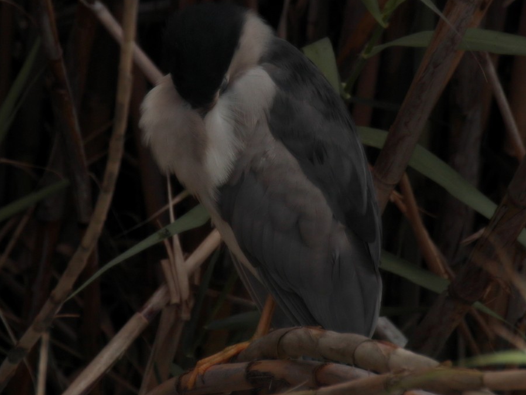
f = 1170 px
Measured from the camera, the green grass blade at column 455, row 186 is 1.26m away.
